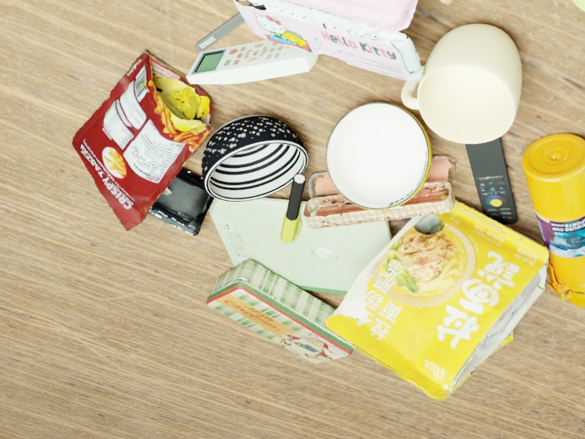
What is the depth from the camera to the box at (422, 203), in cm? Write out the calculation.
Opposite edges: (305, 204), (452, 183)
Actual span across the line of sight ≈ 17.5 cm
Apparent span = √((452 − 305)² + (204 − 183)²) = 148 px
Focal length ≈ 760 px
Depth = focal length × actual span ÷ apparent span = 760 × 17.5 ÷ 148 = 89.9 cm
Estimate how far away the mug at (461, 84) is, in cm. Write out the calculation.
Opposite edges: (401, 90), (522, 90)
Actual span across the line of sight ≈ 12.0 cm
Apparent span = 522 − 401 = 121 px
Depth = focal length × actual span ÷ apparent span = 760 × 12.0 ÷ 121 = 75.4 cm
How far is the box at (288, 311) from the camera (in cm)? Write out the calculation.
Opposite edges: (219, 277), (352, 351)
Actual span across the line of sight ≈ 21.9 cm
Apparent span = √((352 − 219)² + (351 − 277)²) = 152 px
Depth = focal length × actual span ÷ apparent span = 760 × 21.9 ÷ 152 = 109.5 cm
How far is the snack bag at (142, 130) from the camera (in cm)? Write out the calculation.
Opposite edges: (205, 91), (112, 211)
Actual span across the line of sight ≈ 17.8 cm
Apparent span = √((205 − 112)² + (211 − 91)²) = 152 px
Depth = focal length × actual span ÷ apparent span = 760 × 17.8 ÷ 152 = 89.0 cm
